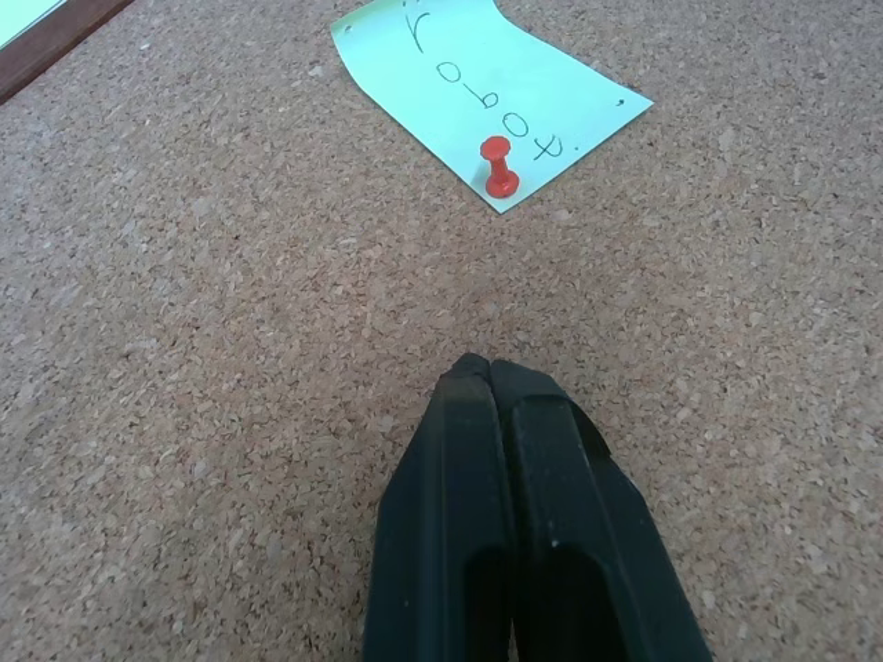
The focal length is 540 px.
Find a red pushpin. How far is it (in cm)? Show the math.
Location: (498, 166)
Edges: (495, 135), (504, 198)
Apparent size = √((504 - 495)² + (198 - 135)²) = 64 px
True size ≈ 1.5 cm
Distance from the camera = focal length × true size / apparent size = 540 × 1.5 / 64 = 12.7 cm
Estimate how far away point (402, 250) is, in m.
0.122
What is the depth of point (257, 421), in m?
0.105
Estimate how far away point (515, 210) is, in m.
0.125
